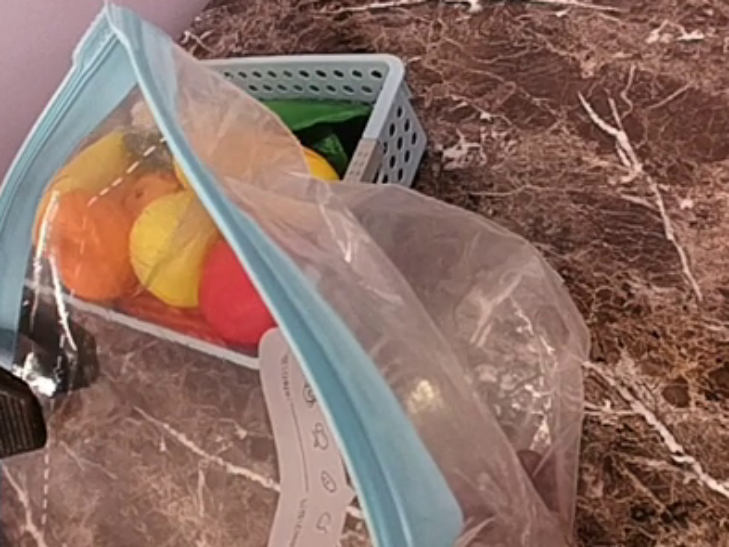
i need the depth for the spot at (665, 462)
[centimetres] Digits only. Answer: 29.7
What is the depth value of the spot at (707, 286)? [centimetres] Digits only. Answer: 32.4
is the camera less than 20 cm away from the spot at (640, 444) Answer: no
